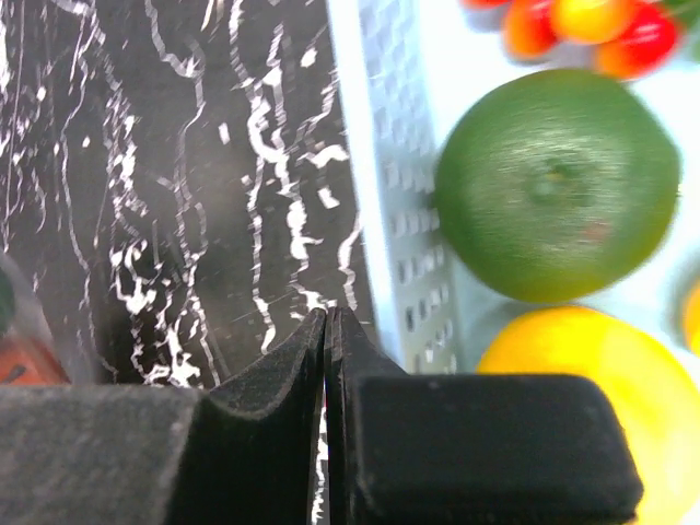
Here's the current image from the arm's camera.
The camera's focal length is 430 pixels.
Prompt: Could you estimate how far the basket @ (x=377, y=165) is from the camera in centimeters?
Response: ~11.7cm.

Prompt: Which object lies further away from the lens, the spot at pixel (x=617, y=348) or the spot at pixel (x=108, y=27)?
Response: The spot at pixel (x=108, y=27).

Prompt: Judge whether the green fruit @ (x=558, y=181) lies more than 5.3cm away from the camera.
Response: Yes.

